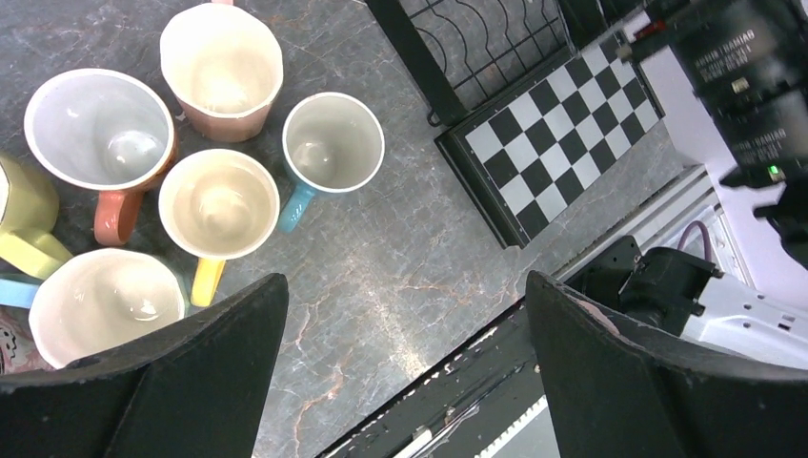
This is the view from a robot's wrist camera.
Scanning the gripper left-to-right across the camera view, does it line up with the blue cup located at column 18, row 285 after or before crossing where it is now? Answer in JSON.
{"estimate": "before"}

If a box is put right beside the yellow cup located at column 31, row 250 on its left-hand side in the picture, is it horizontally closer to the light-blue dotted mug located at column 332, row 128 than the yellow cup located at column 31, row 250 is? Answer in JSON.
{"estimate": "no"}

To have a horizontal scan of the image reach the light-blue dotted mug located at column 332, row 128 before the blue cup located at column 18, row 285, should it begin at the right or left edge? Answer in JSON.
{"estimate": "right"}

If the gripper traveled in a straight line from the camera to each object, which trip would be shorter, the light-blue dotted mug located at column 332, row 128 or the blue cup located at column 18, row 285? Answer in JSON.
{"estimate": "the blue cup"}

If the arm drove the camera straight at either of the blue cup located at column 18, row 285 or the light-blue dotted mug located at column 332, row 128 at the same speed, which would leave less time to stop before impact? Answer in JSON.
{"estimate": "the blue cup"}

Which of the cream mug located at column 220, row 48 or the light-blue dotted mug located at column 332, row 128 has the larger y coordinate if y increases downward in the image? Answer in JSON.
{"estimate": "the light-blue dotted mug"}

